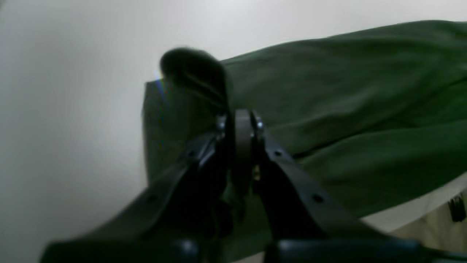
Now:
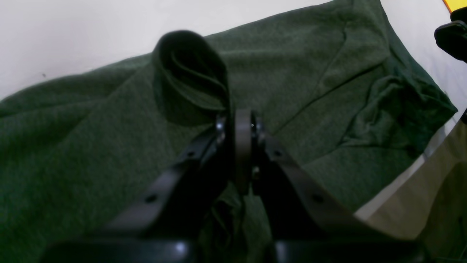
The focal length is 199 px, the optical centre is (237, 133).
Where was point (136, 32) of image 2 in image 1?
[343, 20]
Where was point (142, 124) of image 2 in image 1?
[357, 70]
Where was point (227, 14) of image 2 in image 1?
[396, 15]
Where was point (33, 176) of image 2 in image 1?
[304, 84]
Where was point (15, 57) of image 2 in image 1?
[282, 25]
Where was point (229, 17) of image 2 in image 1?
[398, 17]
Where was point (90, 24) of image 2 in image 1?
[319, 12]
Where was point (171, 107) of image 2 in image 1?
[373, 63]
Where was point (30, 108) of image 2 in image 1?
[300, 50]
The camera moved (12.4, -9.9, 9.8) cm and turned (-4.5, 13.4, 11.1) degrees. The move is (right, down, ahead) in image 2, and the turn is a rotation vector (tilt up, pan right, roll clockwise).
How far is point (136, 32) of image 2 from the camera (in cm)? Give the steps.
Match in image 1: (343, 20)
Lens distortion: small
With the camera's turn undone = (343, 20) rotated by (4.5, -13.4, -11.1) degrees = (269, -5)
Parallax in x = 269 - 136 = 133 px
Pixels from centre = 269 - 237 = 32 px
Depth = (focal length * move right - pixels from centre * move ahead) / parallax = (199 * 12.4 - 32 * 9.8) / 133 = (2467.6 - 313.6) / 133 = 2154 / 133 = 16.2 cm
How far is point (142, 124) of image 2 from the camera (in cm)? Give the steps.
Match in image 1: (357, 70)
Lens distortion: small
With the camera's turn undone = (357, 70) rotated by (4.5, -13.4, -11.1) degrees = (289, 43)
Parallax in x = 289 - 142 = 147 px
Pixels from centre = 289 - 237 = 52 px
Depth = (focal length * move right - pixels from centre * move ahead) / parallax = (199 * 12.4 - 52 * 9.8) / 147 = (2467.6 - 509.6) / 147 = 1958 / 147 = 13.3 cm
